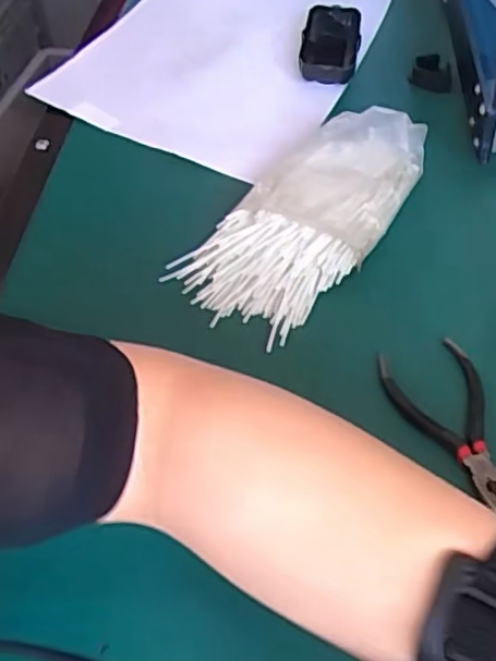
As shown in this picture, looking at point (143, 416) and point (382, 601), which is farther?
point (143, 416)

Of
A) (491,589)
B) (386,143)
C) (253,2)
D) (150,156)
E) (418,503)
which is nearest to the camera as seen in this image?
(491,589)

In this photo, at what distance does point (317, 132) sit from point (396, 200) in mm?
98

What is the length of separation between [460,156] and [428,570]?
389 mm

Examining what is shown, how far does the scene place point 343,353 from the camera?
42.7cm

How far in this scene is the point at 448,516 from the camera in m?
0.232

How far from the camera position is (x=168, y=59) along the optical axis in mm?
652

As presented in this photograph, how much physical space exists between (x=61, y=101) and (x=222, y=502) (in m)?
0.447

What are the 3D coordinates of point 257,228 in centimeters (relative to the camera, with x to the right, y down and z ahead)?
(0.7, -7.3, 47.5)

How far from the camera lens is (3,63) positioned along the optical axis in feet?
5.778

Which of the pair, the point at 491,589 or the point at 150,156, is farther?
the point at 150,156

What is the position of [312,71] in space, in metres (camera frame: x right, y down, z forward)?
(0.059, -0.238, 0.599)

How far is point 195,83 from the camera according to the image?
2.072ft

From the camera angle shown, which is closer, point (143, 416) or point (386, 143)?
point (143, 416)

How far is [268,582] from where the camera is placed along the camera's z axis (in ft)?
0.862

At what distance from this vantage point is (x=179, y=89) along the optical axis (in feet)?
2.059

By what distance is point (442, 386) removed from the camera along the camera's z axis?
419 millimetres

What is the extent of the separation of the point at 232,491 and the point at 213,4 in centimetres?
61.1

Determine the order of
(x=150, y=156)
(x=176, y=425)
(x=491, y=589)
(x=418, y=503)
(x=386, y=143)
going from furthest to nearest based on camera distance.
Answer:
1. (x=150, y=156)
2. (x=386, y=143)
3. (x=176, y=425)
4. (x=418, y=503)
5. (x=491, y=589)

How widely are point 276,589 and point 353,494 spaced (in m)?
0.050

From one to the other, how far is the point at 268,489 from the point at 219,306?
0.717 feet

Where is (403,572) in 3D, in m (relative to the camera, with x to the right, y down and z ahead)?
(0.051, 0.077, 0.229)

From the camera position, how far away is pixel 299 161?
495 millimetres
